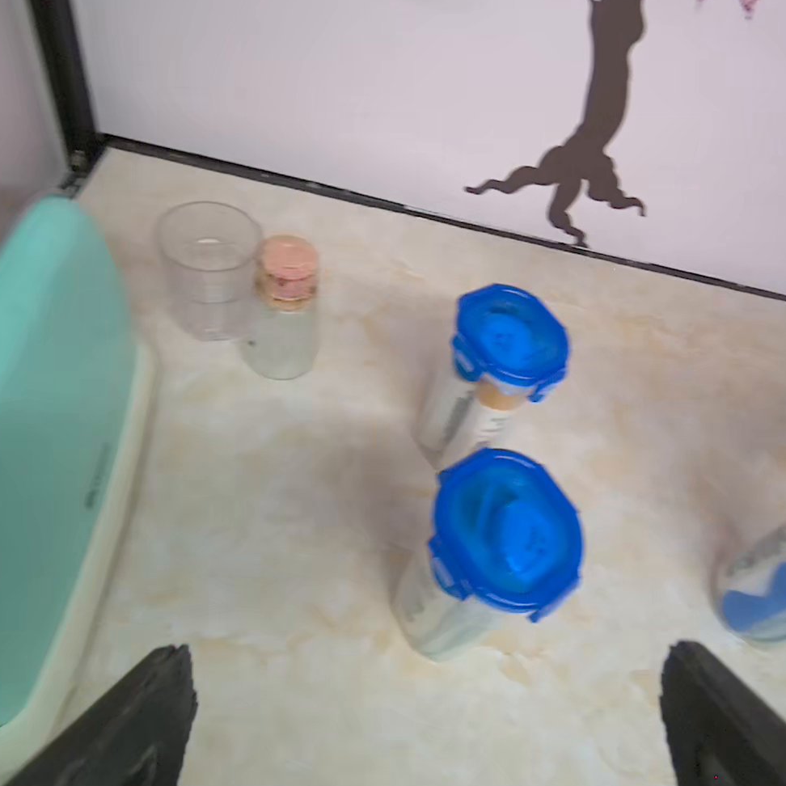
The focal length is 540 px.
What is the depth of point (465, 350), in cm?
37.1
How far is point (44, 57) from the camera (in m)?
0.552
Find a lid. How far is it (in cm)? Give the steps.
Position in the image: (509, 534)
Edge pixels: (495, 607), (521, 455)
Size in pixels = √((521 - 495)² + (607 - 455)²) = 154 px
Real size ≈ 8.5 cm
Depth = focal length × real size / size in pixels = 540 × 8.5 / 154 = 29.8 cm
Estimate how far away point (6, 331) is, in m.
0.242
